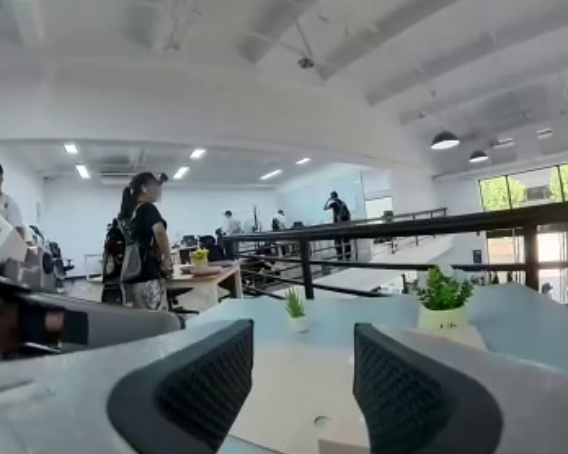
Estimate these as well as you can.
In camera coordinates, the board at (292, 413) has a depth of 37.2 cm.
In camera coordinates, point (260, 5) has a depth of 247.1 cm.
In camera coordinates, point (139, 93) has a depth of 286.0 cm.
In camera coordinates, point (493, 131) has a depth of 514.5 cm.
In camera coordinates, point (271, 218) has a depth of 674.2 cm.
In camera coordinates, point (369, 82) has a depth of 459.9 cm.
